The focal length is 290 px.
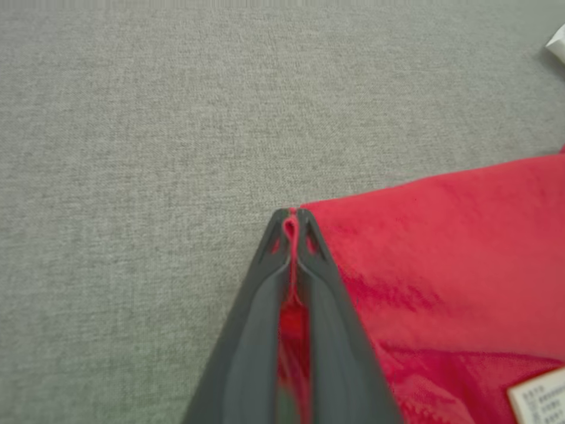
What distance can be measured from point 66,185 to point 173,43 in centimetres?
9.5

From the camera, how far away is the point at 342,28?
17.7 cm

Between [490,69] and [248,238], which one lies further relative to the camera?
[490,69]

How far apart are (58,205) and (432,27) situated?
9.56 inches

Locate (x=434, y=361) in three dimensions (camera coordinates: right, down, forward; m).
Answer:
(0.049, 0.048, 0.092)

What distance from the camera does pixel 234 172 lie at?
11.8cm

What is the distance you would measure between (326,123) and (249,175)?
48mm

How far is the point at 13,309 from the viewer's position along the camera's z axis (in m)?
0.088

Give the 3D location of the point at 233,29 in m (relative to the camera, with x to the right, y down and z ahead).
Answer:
(-0.028, -0.107, 0.163)

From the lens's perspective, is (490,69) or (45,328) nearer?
(45,328)

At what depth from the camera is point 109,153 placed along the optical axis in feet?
0.377

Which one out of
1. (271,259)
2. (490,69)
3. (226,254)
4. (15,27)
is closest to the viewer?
(271,259)

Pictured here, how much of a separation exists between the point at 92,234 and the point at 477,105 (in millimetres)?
197

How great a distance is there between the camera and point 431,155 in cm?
13.5

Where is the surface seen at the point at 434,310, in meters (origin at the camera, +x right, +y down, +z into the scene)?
(0.051, 0.033, 0.096)

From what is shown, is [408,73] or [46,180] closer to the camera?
[46,180]

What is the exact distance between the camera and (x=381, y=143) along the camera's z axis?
134mm

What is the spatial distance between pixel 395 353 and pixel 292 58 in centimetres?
14.8

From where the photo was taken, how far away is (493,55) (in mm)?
186

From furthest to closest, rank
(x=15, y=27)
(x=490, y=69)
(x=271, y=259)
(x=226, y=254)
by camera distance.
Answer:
(x=490, y=69)
(x=15, y=27)
(x=226, y=254)
(x=271, y=259)

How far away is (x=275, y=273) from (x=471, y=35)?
0.753ft

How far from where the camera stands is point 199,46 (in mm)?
152

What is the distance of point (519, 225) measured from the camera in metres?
0.115
